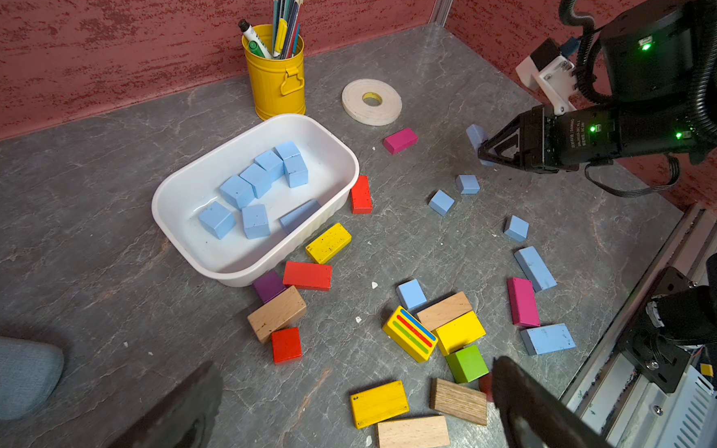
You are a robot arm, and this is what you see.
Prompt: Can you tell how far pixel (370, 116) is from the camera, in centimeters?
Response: 52.3

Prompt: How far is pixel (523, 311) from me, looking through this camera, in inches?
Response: 14.6

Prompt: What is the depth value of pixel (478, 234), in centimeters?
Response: 43.9

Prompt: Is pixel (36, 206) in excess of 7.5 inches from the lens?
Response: Yes

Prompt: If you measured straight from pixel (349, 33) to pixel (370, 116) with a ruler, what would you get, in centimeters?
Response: 27.1

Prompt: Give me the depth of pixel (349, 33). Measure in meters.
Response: 0.650

